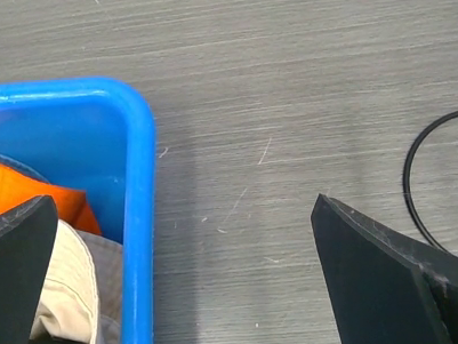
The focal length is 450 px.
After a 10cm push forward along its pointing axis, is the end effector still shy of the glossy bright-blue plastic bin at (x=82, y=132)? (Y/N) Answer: Y
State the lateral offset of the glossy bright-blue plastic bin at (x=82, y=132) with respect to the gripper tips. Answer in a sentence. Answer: Centering the tool tip on the glossy bright-blue plastic bin at (x=82, y=132) calls for a sideways translation of 7.8cm left.
